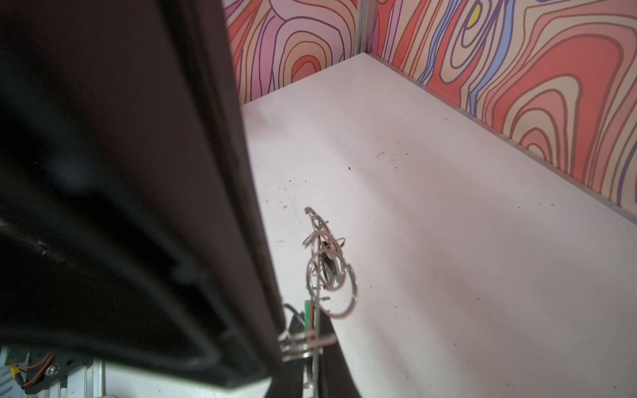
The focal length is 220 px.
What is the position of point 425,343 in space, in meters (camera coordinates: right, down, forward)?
(0.141, 0.162, 0.266)

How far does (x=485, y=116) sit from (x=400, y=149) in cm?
20.8

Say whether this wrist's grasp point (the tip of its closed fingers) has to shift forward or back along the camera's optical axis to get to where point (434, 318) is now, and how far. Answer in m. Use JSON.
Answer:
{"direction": "forward", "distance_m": 0.183}

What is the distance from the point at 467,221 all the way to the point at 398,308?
17.3 cm

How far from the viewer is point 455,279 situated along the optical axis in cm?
30.1

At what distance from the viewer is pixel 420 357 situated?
0.259 m

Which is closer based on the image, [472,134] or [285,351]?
[285,351]

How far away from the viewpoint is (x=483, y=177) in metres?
0.385

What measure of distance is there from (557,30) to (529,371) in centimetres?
44.2

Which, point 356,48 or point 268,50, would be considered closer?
point 268,50

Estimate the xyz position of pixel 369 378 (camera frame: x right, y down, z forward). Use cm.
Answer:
(7.0, 19.1, 25.2)

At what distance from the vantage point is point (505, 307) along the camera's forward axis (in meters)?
0.279

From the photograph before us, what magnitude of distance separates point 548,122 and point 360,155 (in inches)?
12.66

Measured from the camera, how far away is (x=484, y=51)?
16.66 inches

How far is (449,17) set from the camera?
1.484 ft

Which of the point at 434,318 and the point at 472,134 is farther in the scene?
the point at 472,134

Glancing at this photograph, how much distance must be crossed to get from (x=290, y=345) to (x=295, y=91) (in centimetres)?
57.3

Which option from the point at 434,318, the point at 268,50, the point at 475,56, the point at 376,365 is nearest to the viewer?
the point at 376,365

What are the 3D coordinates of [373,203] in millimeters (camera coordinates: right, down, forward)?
(110, 7, 374)

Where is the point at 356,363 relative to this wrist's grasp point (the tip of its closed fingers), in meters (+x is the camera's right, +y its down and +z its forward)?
(0.057, 0.130, 0.165)

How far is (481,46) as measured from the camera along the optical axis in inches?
16.69

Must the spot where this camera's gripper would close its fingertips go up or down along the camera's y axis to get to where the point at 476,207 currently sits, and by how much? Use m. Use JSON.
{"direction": "up", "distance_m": 0.037}

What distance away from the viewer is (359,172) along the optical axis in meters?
0.410

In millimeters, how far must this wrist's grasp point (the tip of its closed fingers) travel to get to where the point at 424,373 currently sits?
244

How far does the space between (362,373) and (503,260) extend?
0.795ft

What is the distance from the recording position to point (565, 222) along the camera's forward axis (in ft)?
1.088

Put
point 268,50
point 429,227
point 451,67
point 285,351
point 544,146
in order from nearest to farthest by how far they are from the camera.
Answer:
point 285,351
point 429,227
point 544,146
point 451,67
point 268,50
